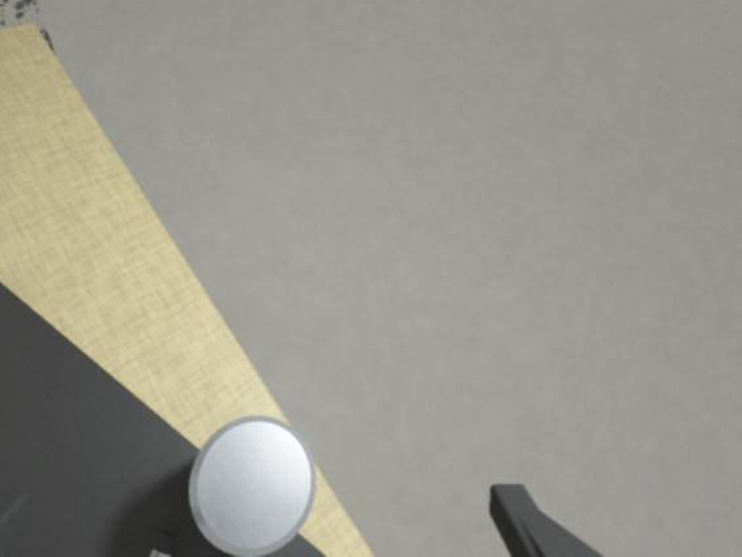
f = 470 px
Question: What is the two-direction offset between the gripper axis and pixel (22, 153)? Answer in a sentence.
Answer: You point straight at pixel (22, 153) after moving 10.4 inches to the left and 3.8 inches up.

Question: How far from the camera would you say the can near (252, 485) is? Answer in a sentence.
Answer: From the viewpoint of this photo, the can near (252, 485) is 9.5 inches away.

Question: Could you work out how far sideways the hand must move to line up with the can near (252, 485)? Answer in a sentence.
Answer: The arm's lateral step to align the jaws with the can near (252, 485) is 0.9 inches to the left.

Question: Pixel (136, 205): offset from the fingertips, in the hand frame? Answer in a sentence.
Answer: Relative to the jaws and in their own frame, pixel (136, 205) is 6.3 inches to the left, 1.9 inches up and 13.3 inches forward.

